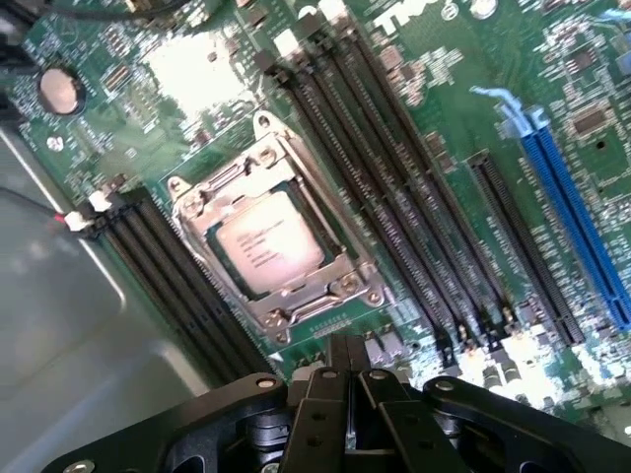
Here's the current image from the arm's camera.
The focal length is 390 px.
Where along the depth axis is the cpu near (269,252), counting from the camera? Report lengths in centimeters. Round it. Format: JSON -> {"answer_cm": 18}
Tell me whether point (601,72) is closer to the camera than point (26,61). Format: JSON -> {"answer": true}
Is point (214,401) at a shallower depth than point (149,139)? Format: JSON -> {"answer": true}
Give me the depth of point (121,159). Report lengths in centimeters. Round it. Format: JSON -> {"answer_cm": 19}
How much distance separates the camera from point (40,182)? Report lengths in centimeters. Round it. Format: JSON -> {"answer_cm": 20}
